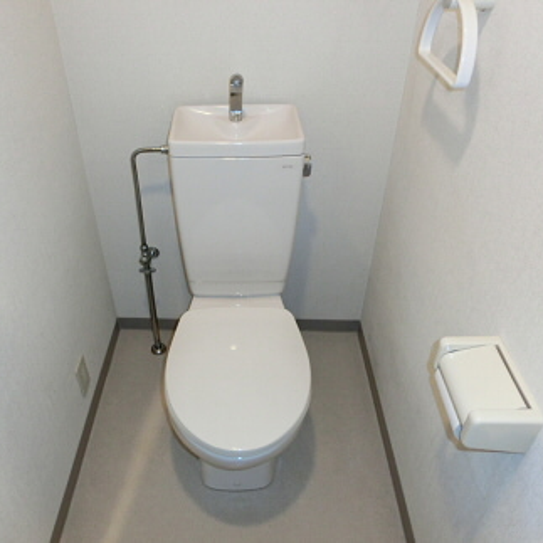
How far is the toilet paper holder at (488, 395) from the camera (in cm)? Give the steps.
Edge pixels: (488, 337), (488, 451)
True span ≈ 18.4 cm
Span in the image = 451 - 337 = 114 px
Focal length ≈ 500 px
Depth = focal length × true span / span in the image = 500 × 18.4 / 114 = 80.7 cm
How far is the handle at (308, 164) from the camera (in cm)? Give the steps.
Edge pixels: (308, 154), (306, 177)
True span ≈ 6.1 cm
Span in the image = √((308 - 306)² + (177 - 154)²) = 23 px
Depth = focal length × true span / span in the image = 500 × 6.1 / 23 = 132.6 cm
